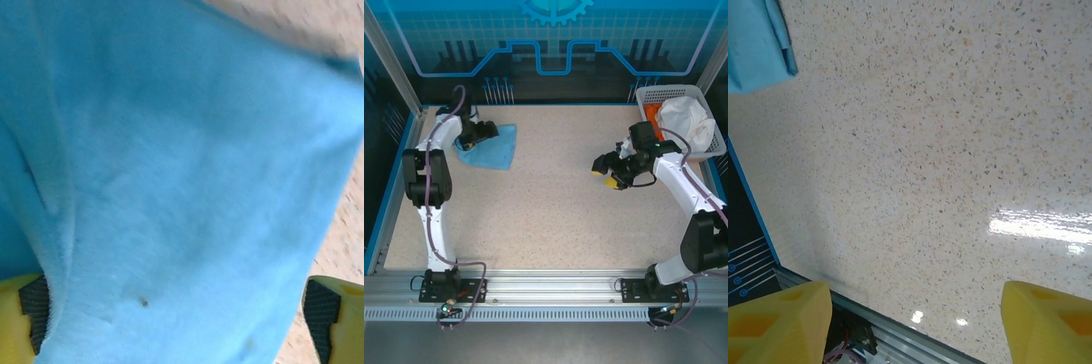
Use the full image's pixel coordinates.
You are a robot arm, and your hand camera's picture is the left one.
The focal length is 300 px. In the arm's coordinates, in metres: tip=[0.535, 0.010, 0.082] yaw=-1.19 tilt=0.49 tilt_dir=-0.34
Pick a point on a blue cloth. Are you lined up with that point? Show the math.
Blue cloth: pixel (179, 167)
Going straight down, the gripper lands at: (143, 245)
Offset right in the picture ≈ 0.019 m
Offset up in the picture ≈ 0.036 m
Picture right, in the arm's axes = (cos(yaw), sin(yaw)) = (cos(-1.19), sin(-1.19)) = (0.372, -0.928)
Picture up, in the arm's axes = (-sin(yaw), cos(yaw)) = (0.928, 0.372)
Move = offset right * picture right + offset up * picture up = 0.019 * (0.372, -0.928) + 0.036 * (0.928, 0.372) = (0.040, -0.004) m
New position = tip + move = (0.535, 0.010) + (0.040, -0.004) = (0.575, 0.006) m
Length of the move = sqrt(0.040^2 + (-0.004)^2) = 0.040 m
Lined up (within 0.02 m)? 0.040 >= 0.02, so no
